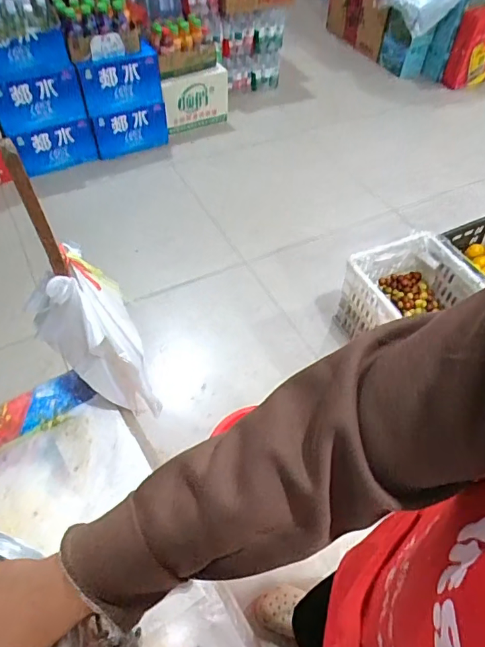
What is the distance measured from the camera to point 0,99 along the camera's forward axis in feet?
6.87

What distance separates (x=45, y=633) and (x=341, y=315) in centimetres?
153.0

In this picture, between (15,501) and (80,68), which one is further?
(80,68)

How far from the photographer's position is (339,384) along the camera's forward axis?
0.949ft

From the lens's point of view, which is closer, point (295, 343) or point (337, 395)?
point (337, 395)

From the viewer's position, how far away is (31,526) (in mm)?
788

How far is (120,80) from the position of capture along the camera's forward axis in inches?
90.73

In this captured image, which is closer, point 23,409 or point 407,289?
point 23,409

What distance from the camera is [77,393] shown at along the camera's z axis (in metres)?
0.94

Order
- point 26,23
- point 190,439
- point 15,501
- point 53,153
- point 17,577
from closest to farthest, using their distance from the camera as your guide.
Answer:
point 17,577, point 15,501, point 190,439, point 26,23, point 53,153

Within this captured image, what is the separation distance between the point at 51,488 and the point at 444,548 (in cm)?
74.5

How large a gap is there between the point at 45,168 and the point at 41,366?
4.440ft

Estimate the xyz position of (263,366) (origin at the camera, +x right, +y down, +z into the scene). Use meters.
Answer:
(0.074, 0.149, 1.606)

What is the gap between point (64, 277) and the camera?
0.75 meters

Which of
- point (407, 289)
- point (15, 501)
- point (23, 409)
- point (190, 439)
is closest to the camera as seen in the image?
point (15, 501)

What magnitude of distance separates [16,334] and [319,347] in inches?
40.39

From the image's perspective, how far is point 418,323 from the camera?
0.31 metres

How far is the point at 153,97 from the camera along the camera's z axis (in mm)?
2470

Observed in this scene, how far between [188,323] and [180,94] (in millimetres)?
1472

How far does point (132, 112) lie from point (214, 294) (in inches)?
49.35

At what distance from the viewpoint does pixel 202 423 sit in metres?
1.55

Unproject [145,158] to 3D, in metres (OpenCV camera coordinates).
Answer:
(-0.480, -0.814, 2.333)

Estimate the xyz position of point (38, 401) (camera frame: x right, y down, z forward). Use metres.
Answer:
(-0.412, 0.159, 0.942)
